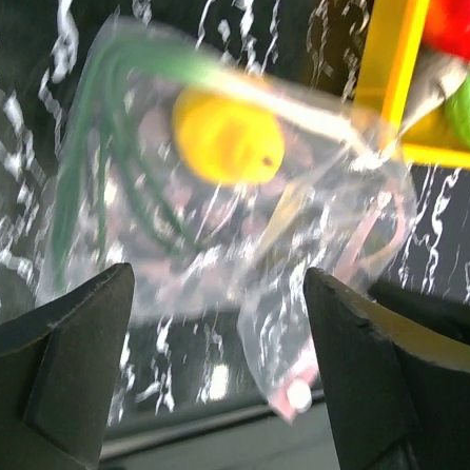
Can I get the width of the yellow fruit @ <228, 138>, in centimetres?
7.6 cm.

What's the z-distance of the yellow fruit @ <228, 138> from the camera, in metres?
0.262 m.

